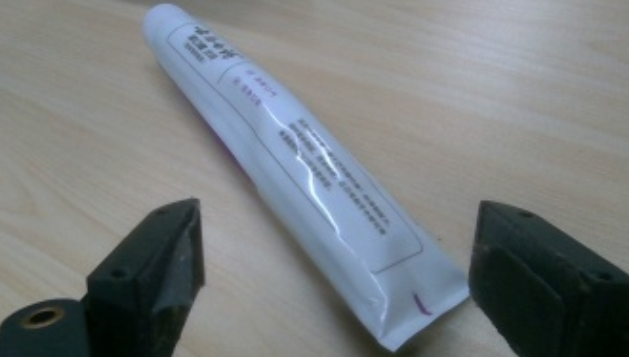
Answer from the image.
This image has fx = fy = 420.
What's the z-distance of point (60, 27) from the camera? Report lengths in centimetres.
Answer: Point (60, 27) sits about 26.6 centimetres away.
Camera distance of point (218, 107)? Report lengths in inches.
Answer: I'd say 6.5 inches.
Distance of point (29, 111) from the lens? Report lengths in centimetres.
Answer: Roughly 21.6 centimetres.
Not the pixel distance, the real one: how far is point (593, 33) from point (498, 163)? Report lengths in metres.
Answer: About 0.096 metres.
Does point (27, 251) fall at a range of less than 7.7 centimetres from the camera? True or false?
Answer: false
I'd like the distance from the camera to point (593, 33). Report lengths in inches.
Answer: Close to 8.0 inches.
